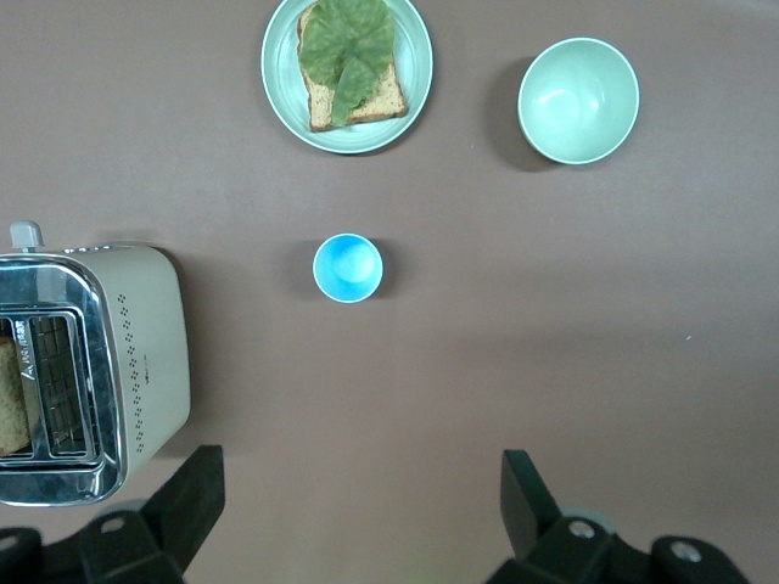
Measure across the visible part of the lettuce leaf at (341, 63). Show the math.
Physical span ≈ 10.0 cm
Opposite edges: (301, 63), (388, 63)
Apparent span = 388 - 301 = 87 px
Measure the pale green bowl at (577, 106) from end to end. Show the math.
Physical span ≈ 13.4 cm
Opposite edges: (578, 38), (578, 163)
Apparent span = 163 - 38 = 125 px
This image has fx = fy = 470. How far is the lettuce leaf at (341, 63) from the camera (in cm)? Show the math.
Distance from the camera = focal length × physical span / apparent span = 470 × 10.0 / 87 = 54.0 cm
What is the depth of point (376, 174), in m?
0.586
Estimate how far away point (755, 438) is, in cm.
64.2
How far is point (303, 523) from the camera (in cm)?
66.4
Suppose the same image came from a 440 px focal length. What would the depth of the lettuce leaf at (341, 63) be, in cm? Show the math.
Distance from the camera = focal length × physical span / apparent span = 440 × 10.0 / 87 = 50.6 cm
